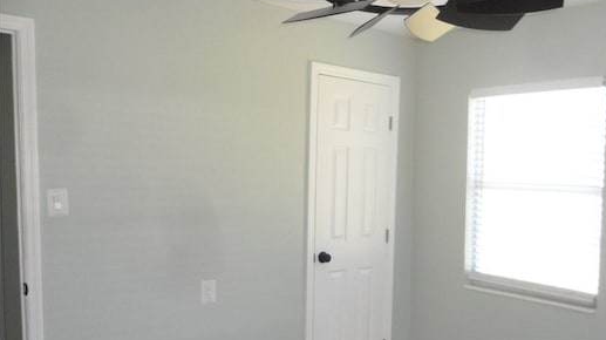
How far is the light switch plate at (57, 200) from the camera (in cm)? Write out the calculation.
Edge pixels: (57, 188), (57, 216)
Actual span ≈ 13.0 cm
Span in the image = 216 - 188 = 28 px
Focal length ≈ 590 px
Distance = focal length · actual span / span in the image = 590 · 13.0 / 28 = 273.9 cm
